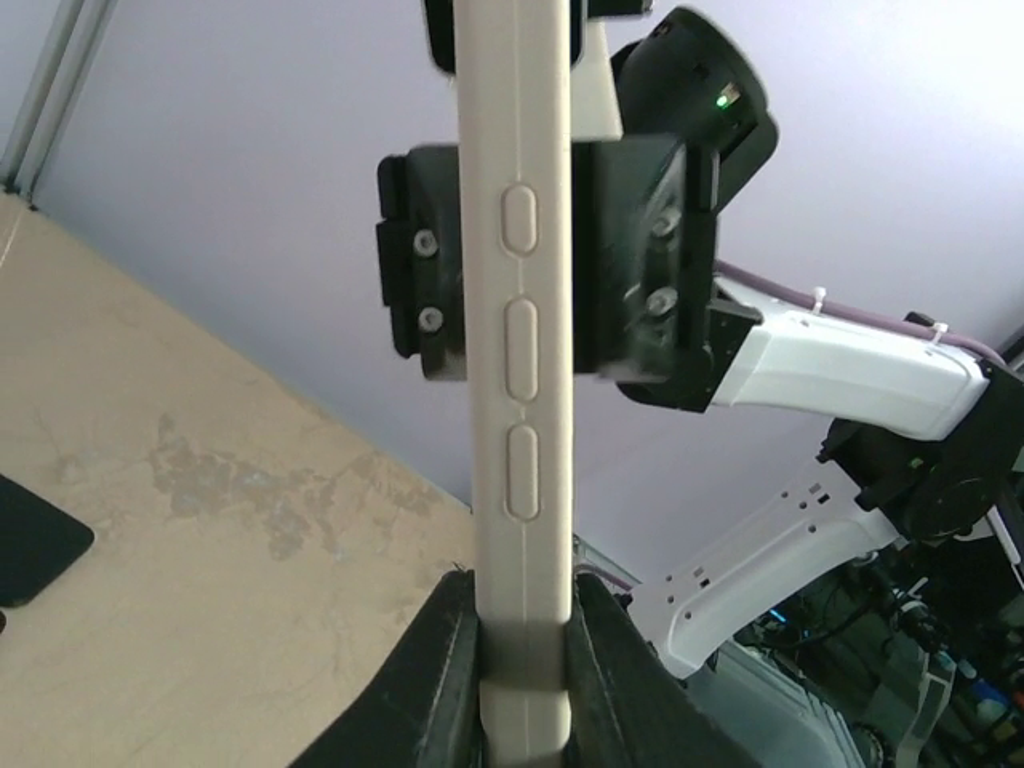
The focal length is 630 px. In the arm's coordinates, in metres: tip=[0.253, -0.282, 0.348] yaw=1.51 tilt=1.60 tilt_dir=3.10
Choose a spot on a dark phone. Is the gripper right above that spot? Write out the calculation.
Dark phone: pixel (44, 540)
Where the gripper would land: below the picture
Offset right in the picture ≈ -0.147 m
Offset up in the picture ≈ 0.246 m
Picture right, in the arm's axes = (cos(yaw), sin(yaw)) = (cos(1.51), sin(1.51)) = (0.061, 0.998)
Picture up, in the arm's axes = (-sin(yaw), cos(yaw)) = (-0.998, 0.061)
Move = offset right × picture right + offset up × picture up = -0.147 × (0.061, 0.998) + 0.246 × (-0.998, 0.061) = (-0.254, -0.132) m
Target = tip + move = (0.253, -0.282) + (-0.254, -0.132) = (-0.001, -0.414) m
Distance to move = √((-0.254)² + (-0.132)²) = 0.286 m
Lined up (within 0.02 m)? 0.286 ≥ 0.02, so no
